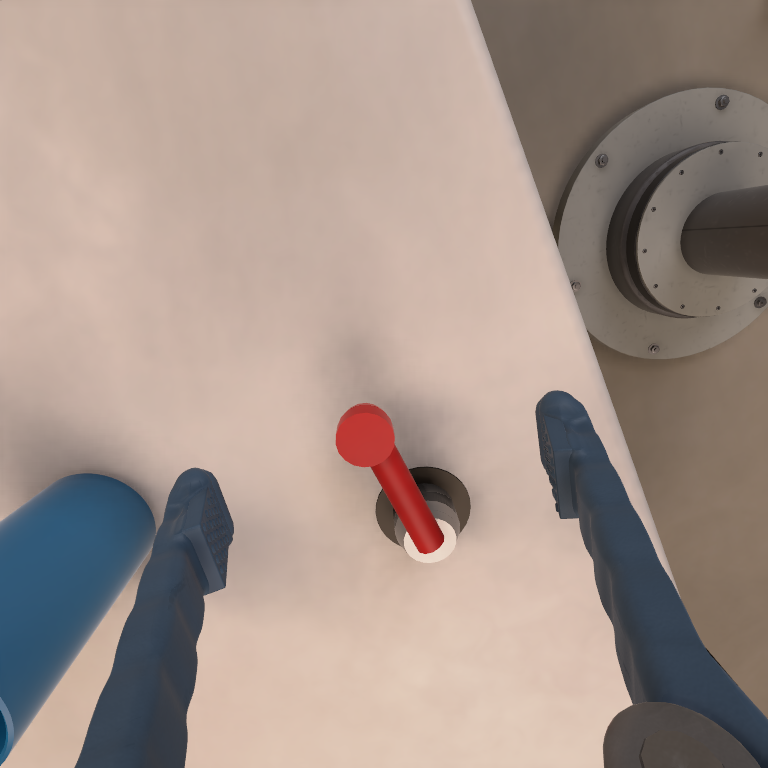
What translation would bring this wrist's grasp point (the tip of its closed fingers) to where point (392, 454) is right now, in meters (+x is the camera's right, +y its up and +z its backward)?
(0.006, -0.001, -0.032)

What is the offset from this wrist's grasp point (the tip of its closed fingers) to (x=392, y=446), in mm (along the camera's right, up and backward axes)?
(5, 5, -17)

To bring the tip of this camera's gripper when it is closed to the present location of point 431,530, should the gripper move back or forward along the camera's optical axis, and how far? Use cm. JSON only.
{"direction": "forward", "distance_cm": 4.4}

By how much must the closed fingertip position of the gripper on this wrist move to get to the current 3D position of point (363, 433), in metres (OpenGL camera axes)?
(-0.007, 0.011, -0.014)

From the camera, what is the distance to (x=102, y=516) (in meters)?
0.216

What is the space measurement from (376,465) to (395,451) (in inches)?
0.44

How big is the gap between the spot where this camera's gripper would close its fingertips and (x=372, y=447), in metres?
0.017

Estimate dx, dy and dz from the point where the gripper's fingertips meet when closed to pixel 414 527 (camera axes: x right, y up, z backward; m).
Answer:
(0.017, -0.039, -0.042)

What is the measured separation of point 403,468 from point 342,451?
3.5 centimetres

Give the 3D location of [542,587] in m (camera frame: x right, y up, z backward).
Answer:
(0.101, -0.130, -0.277)

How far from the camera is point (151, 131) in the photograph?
0.193 meters

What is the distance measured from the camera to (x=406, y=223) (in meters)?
0.208

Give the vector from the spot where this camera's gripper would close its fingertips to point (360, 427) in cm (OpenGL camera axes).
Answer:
(-0.8, 1.3, -1.3)

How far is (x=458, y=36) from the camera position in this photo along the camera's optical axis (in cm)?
18.7

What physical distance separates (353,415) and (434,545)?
0.086 m

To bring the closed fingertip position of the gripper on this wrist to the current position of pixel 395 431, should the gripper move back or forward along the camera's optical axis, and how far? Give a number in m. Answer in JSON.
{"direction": "forward", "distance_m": 0.067}

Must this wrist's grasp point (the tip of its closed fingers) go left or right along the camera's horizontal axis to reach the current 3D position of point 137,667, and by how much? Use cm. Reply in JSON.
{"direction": "left", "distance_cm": 5.0}

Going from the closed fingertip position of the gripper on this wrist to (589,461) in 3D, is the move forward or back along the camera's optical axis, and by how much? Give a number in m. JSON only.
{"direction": "back", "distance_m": 0.047}

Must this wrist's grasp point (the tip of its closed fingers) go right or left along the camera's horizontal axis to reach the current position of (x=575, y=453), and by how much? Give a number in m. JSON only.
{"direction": "right", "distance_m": 0.059}

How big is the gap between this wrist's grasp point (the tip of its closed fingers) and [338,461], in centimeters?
7.6
